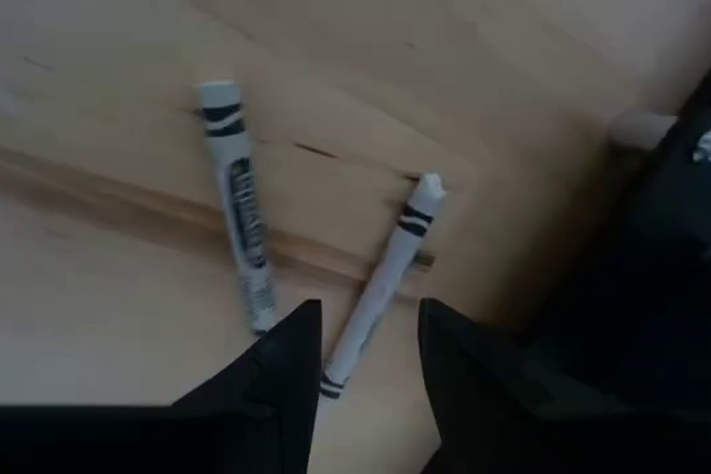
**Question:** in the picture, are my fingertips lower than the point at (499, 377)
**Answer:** No.

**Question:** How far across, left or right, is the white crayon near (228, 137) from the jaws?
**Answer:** 3.5 cm left.

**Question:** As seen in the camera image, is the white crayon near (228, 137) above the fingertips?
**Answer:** Yes.

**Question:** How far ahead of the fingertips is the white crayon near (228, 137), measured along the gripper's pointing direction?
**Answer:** 0.6 cm.

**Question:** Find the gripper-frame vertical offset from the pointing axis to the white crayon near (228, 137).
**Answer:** 4.3 cm up.

